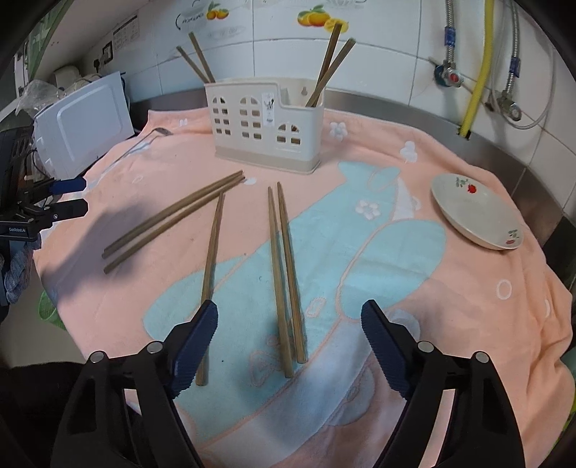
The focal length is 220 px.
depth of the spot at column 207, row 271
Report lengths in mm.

about 205 mm

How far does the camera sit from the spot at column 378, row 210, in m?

about 0.276 m

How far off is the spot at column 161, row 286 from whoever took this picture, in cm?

about 19.7 cm

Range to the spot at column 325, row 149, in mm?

about 392 mm

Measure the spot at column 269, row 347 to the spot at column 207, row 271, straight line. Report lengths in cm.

about 9.4 cm

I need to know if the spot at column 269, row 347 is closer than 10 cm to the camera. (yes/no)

no

